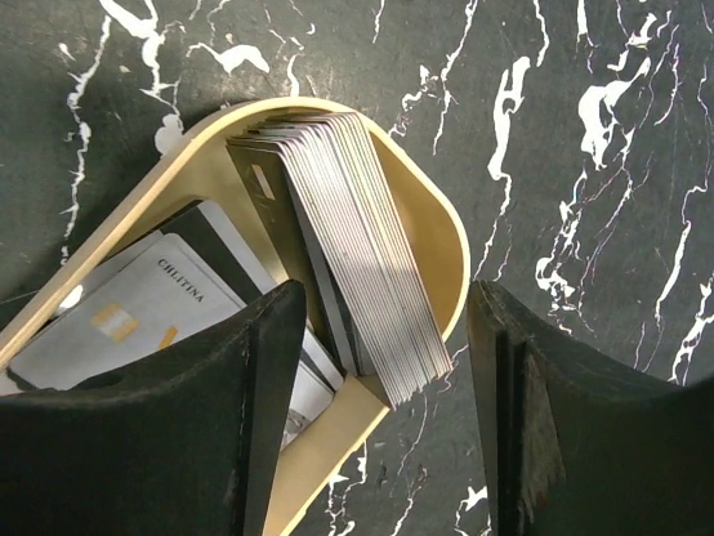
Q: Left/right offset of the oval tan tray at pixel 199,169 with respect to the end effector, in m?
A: I'd say 0.059 m left.
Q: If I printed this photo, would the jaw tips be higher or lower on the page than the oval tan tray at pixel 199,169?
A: In the photo, the jaw tips appear lower than the oval tan tray at pixel 199,169.
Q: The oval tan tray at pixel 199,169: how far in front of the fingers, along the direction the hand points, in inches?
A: Estimated 1.4 in.
